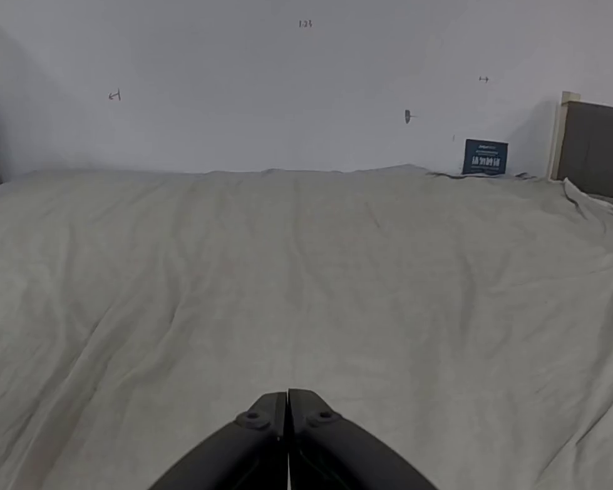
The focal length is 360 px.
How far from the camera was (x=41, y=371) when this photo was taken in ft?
0.89

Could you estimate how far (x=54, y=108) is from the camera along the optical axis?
40.15 inches

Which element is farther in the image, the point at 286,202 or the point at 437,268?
the point at 286,202

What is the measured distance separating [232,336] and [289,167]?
0.87 metres

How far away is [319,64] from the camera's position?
1.02m

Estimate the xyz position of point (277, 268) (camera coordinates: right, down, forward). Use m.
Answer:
(-0.039, 0.032, 0.476)

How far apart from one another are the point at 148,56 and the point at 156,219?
0.70m

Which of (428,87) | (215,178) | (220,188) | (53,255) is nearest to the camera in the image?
(53,255)

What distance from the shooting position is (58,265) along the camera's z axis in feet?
1.49

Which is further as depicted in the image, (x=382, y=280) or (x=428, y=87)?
(x=428, y=87)

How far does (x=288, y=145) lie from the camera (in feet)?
3.67

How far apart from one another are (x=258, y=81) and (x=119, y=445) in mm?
1051

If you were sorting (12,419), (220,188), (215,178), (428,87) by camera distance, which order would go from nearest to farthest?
1. (12,419)
2. (220,188)
3. (215,178)
4. (428,87)

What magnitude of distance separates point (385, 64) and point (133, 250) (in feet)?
3.04

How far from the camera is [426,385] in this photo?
0.29 meters

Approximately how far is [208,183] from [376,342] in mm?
686

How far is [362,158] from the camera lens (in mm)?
1141

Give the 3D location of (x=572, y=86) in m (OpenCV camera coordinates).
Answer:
(1.022, -0.600, 1.026)

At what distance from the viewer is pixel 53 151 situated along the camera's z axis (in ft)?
3.55

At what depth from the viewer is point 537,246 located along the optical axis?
0.56m

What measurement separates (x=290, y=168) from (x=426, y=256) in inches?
28.28

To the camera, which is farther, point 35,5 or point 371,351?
point 35,5

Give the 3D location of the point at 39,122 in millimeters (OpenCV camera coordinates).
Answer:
(-996, -456, 1035)
